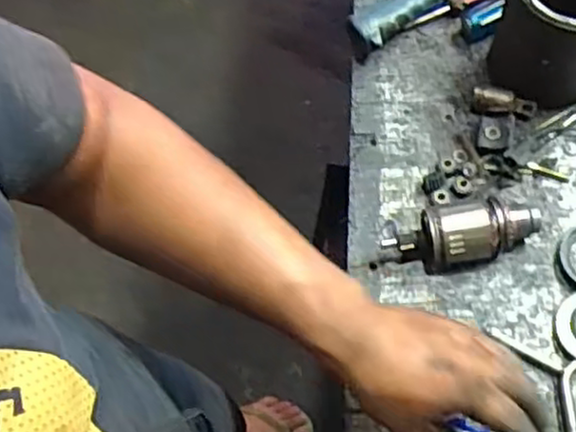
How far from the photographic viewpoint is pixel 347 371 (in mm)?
491

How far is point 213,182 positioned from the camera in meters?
0.479

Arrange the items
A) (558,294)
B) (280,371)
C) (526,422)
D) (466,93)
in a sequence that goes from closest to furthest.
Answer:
(526,422) → (558,294) → (466,93) → (280,371)

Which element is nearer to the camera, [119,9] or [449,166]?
[449,166]

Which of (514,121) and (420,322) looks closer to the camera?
(420,322)

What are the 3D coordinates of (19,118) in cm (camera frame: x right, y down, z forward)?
(-13.3, -4.8, 36.0)

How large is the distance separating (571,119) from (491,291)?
0.630 feet

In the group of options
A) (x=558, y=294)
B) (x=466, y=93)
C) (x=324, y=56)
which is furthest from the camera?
(x=324, y=56)

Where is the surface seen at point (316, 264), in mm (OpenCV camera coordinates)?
(20, 34, 499)

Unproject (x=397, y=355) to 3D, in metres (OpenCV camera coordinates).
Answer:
(0.074, 0.094, 0.477)

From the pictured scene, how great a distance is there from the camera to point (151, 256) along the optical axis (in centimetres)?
49.3

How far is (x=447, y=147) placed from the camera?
678mm

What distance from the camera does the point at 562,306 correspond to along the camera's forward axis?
0.614 metres

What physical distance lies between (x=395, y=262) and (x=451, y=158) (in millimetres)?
117

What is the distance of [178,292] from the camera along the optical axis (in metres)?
1.551

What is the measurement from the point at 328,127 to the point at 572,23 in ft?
3.678

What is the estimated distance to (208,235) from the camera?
47.5cm

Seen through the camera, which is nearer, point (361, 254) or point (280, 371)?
point (361, 254)

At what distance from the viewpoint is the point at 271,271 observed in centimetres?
48.3

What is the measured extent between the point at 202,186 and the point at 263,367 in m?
1.092

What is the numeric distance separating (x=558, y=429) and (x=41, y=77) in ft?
1.567

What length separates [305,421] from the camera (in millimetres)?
1436

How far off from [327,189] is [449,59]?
0.634 m
